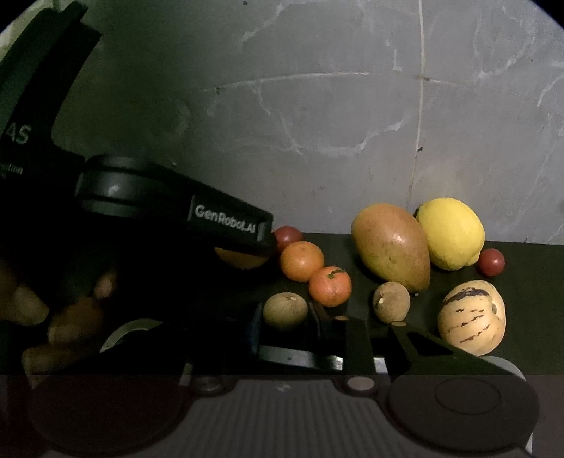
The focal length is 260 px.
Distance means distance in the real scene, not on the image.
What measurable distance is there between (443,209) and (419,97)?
8.7cm

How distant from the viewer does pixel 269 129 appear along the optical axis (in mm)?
191

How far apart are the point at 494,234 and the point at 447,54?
0.578 ft

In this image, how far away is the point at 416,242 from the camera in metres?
0.160

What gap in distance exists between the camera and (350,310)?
17.2 cm

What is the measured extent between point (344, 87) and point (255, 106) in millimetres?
69

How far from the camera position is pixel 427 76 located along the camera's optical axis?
5.18 inches

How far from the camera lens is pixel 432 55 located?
0.119 m

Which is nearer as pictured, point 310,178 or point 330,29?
point 330,29

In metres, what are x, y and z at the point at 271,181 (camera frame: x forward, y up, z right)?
(0.224, 0.055, -0.010)

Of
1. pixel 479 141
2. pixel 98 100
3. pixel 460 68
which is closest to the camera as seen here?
pixel 460 68

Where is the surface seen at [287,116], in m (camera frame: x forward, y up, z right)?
(0.180, 0.097, 0.003)

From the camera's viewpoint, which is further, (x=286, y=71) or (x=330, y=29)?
(x=286, y=71)

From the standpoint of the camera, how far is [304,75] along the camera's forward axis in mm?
156

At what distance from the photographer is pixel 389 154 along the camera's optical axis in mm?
182

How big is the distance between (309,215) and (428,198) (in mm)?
111

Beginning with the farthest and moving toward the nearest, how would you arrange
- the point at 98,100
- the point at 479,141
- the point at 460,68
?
the point at 98,100, the point at 479,141, the point at 460,68

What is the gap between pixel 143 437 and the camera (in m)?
0.032

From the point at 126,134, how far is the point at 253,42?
0.534 feet

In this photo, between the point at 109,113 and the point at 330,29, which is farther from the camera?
the point at 109,113

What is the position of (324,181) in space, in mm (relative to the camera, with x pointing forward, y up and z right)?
(212, 53, 35)

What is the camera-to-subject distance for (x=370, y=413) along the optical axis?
0.140 feet

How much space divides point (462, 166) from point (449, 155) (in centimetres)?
1.6
